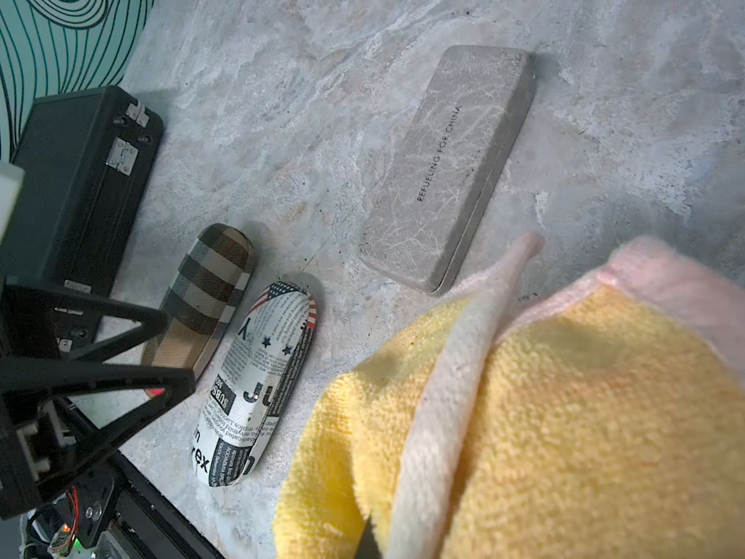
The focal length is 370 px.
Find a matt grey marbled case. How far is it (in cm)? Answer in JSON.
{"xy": [448, 164], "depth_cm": 24.9}
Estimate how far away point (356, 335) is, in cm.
28.6
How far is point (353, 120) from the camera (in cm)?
34.2
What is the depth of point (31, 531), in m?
0.40
